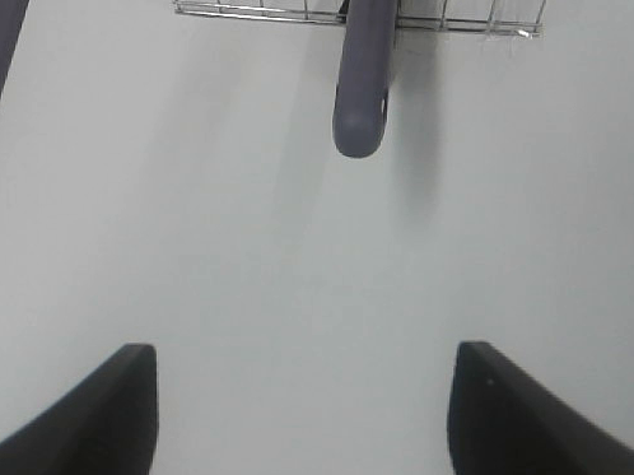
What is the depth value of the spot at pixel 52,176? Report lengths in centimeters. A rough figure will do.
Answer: It's about 48 centimeters away.
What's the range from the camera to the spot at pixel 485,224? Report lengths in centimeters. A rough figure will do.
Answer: I'd estimate 44 centimeters.
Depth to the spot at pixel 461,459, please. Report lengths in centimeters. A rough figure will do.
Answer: Looks like 11 centimeters.
